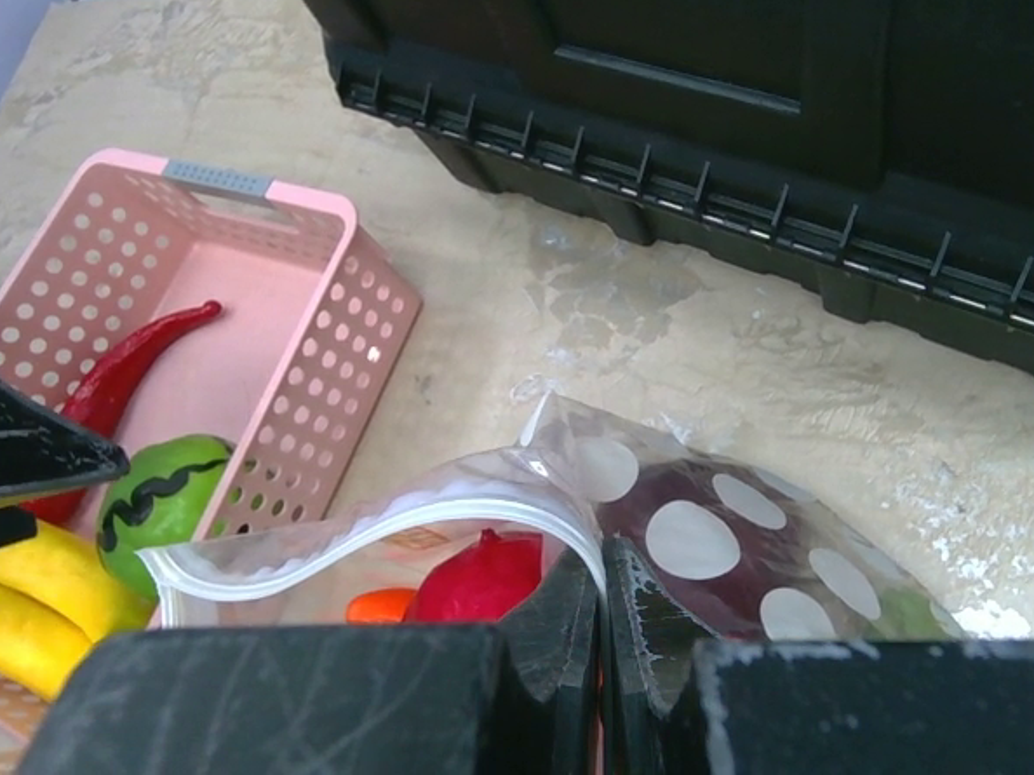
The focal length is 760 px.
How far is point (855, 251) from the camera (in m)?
0.258
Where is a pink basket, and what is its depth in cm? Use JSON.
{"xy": [167, 235], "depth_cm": 48.3}
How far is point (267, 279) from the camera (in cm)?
47.2
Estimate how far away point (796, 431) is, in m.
0.352
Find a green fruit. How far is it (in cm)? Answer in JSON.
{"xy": [157, 500], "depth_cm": 33.7}
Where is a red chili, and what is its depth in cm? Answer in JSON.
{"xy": [105, 401], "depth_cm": 45.2}
